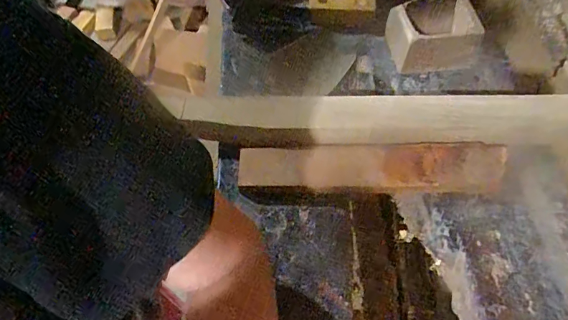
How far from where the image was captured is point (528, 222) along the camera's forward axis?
1.494 feet

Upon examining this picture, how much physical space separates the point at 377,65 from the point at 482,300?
320mm

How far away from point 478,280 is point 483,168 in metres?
0.123

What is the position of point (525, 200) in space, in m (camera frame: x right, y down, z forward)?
(0.262, 0.044, 0.466)

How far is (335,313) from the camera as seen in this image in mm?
401

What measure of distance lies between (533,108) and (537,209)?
4.62 inches

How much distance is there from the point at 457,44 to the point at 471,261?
272 millimetres

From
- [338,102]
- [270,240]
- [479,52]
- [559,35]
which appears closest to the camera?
[270,240]

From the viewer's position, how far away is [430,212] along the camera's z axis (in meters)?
0.471

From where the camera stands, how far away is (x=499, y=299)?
1.345 ft

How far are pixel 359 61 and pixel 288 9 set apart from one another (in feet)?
0.484

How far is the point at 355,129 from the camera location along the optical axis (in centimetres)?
48.6

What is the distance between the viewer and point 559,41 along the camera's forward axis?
0.910 meters

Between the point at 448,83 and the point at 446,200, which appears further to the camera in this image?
the point at 448,83

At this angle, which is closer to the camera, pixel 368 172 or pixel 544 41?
pixel 368 172

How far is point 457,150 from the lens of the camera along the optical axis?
486 mm

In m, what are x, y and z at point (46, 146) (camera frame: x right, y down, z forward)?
(-0.171, -0.010, 0.310)

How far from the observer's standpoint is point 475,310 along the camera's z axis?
41.3cm

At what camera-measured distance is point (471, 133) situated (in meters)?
0.493

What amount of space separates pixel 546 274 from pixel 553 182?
0.113 m

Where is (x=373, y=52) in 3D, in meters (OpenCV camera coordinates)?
(0.123, -0.149, 0.591)

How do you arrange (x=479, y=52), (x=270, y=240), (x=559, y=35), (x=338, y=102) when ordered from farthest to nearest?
(x=559, y=35) → (x=479, y=52) → (x=338, y=102) → (x=270, y=240)

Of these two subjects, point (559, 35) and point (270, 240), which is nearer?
point (270, 240)
